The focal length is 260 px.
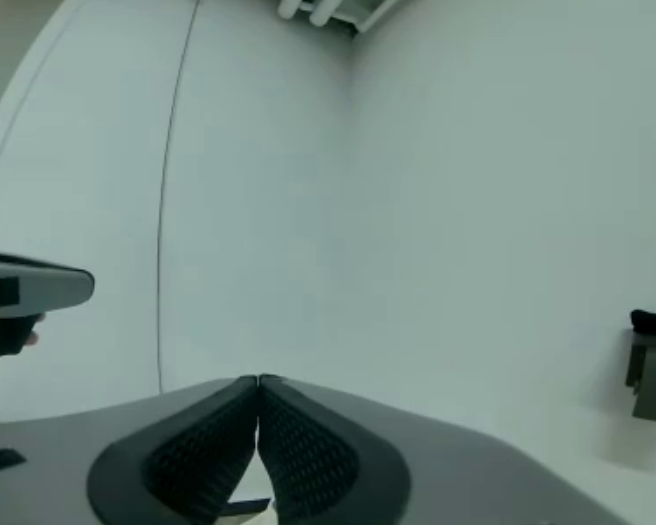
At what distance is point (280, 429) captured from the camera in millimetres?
90

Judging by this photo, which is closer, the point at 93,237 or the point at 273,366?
the point at 93,237

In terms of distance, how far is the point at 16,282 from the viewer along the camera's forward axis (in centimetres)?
9.0

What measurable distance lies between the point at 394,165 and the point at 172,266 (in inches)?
36.81

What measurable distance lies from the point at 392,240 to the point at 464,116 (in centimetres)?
48.2

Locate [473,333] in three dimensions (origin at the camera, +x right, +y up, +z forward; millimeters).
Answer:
(376, -180, 664)

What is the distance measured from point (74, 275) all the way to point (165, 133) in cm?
96.6

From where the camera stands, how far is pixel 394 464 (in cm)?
5.6

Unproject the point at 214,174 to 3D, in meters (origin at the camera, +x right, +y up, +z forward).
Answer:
(-0.439, 0.352, 0.937)

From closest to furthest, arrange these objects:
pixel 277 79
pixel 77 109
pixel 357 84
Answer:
pixel 77 109 → pixel 277 79 → pixel 357 84

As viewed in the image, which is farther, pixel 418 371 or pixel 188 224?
pixel 188 224

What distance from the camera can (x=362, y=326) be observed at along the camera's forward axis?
3.251 feet

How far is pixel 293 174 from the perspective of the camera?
3.767ft

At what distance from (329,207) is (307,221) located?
15.1 cm

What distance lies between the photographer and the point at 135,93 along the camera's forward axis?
2.430 feet

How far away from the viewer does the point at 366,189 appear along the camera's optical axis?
114.3 centimetres

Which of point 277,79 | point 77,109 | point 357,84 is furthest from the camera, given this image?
point 357,84

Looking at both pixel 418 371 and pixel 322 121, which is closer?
pixel 418 371

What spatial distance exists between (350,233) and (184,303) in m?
0.743

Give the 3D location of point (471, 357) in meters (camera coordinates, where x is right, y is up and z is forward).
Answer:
(0.369, -0.239, 0.650)

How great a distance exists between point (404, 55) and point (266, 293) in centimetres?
125.1

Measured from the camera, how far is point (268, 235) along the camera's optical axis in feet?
3.501

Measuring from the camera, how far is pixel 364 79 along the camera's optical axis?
4.248 feet
